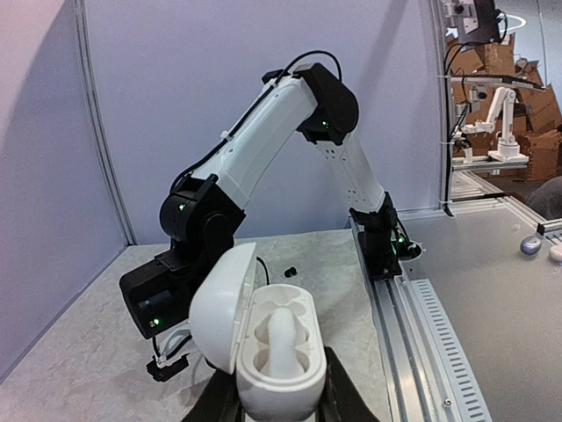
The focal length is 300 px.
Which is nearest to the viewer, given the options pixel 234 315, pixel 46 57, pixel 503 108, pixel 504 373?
pixel 234 315

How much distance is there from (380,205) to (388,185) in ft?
0.958

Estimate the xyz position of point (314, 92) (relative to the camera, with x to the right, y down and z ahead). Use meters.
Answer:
(0.047, -0.146, 0.364)

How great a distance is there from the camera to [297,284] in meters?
0.600

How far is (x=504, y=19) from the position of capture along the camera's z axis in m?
0.421

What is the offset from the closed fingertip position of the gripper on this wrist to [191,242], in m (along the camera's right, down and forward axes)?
(-0.083, -0.019, 0.183)

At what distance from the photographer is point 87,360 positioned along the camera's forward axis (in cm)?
43.1

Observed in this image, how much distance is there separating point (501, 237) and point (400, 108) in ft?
1.399

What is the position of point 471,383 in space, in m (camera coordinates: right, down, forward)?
(0.261, 0.240, 0.298)

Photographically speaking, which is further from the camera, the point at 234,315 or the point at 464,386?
the point at 464,386

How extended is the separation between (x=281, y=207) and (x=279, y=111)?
0.539m

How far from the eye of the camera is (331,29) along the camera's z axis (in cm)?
66.8

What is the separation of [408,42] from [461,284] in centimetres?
60.2

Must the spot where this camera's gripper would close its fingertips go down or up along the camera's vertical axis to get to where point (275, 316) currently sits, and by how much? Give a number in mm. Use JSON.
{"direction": "up", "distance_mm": 21}

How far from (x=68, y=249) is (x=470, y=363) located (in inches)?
36.32

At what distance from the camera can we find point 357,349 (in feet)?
1.352

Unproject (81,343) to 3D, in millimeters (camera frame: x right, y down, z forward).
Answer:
(-404, 279, 477)

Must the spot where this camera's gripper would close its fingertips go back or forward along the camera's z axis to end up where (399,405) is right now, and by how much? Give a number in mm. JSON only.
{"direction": "forward", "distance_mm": 211}

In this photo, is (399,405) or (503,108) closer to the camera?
(399,405)

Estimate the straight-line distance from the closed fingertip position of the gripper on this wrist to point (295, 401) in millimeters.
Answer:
33

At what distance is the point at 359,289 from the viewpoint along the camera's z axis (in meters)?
0.549

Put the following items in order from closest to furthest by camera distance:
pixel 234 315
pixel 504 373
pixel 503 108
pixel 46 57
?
pixel 234 315
pixel 504 373
pixel 46 57
pixel 503 108

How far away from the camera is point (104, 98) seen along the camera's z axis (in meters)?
0.797

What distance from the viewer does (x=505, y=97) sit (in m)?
0.968

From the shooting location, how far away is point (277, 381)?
0.062m

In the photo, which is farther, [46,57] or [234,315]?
[46,57]

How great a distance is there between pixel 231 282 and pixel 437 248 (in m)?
0.667
